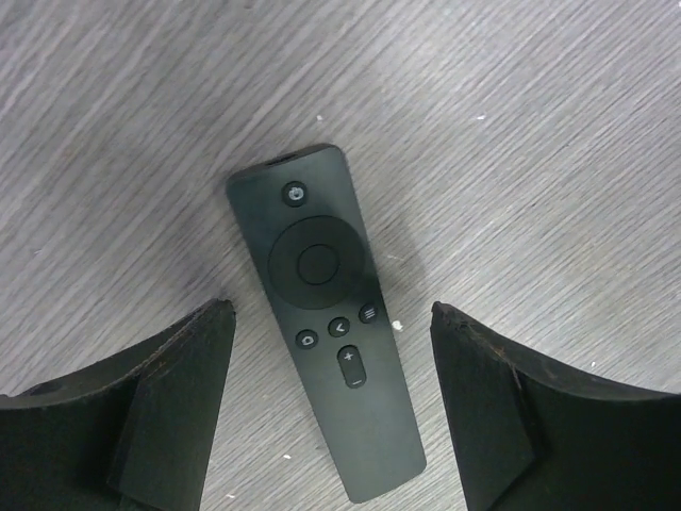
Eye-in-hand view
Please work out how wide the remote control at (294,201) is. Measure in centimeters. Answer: 3.6cm wide.
